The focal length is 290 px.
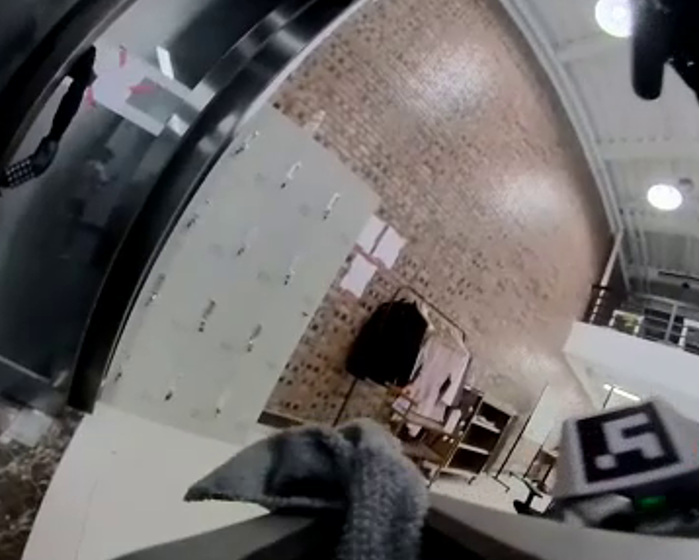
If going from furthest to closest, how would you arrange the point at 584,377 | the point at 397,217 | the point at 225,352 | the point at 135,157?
the point at 584,377 > the point at 397,217 > the point at 225,352 > the point at 135,157

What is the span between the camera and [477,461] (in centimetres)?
269.3

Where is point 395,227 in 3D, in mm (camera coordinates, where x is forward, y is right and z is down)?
(2296, 350, -413)

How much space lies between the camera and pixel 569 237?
3472mm

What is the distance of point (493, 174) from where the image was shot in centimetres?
273.1

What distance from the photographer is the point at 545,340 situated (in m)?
3.436

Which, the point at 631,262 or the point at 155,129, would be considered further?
the point at 631,262

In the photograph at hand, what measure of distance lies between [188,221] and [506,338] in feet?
10.460

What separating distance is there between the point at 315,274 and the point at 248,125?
2.772ft

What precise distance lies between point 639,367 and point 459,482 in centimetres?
311.0

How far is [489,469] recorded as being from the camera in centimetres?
304.8

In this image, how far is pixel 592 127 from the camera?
11.269 feet

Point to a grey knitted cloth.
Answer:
(352, 508)

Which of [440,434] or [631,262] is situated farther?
[631,262]

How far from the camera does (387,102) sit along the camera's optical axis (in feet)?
7.166

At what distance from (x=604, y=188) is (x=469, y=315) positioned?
3.541 metres

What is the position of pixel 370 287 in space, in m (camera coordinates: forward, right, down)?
(2.240, 0.155, 0.056)

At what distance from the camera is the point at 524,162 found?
293.6 centimetres
